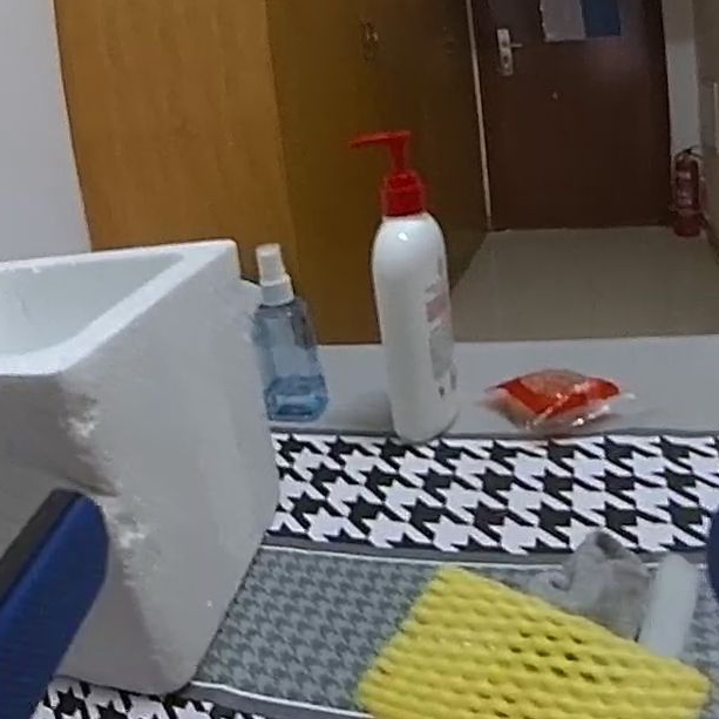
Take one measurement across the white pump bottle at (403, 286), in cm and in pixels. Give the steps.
Actual size ≈ 5.1 cm
Endpoints: (373, 291), (450, 280)
Size in pixels = √((450 − 373)² + (291 − 280)²) = 78 px
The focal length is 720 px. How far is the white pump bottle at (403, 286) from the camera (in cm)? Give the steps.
Distance from the camera = focal length × actual size / size in pixels = 720 × 5.1 / 78 = 47.1 cm
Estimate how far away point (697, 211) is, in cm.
356.0
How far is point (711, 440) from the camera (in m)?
0.42
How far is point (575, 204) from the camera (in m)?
3.92
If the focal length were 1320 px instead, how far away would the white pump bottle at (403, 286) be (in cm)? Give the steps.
Distance from the camera = focal length × actual size / size in pixels = 1320 × 5.1 / 78 = 86.3 cm
